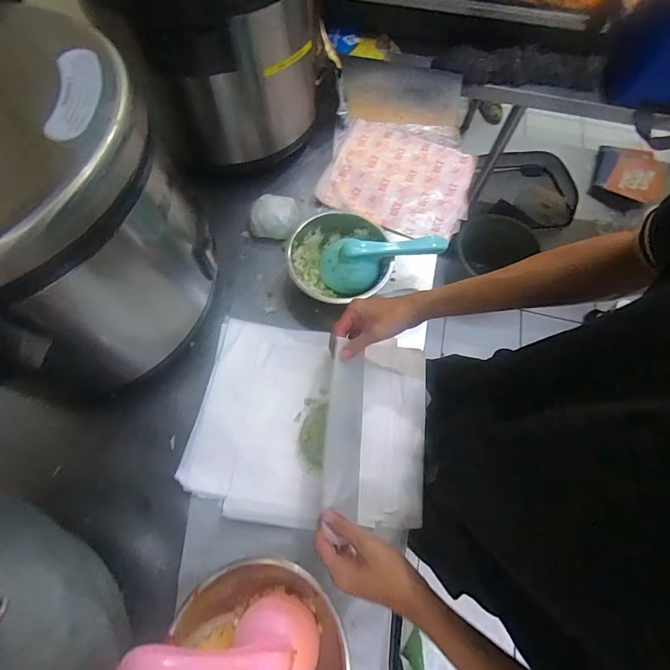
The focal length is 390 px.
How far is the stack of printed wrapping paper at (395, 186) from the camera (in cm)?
78.3
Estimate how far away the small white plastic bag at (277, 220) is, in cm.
70.5
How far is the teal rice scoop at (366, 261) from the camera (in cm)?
61.6
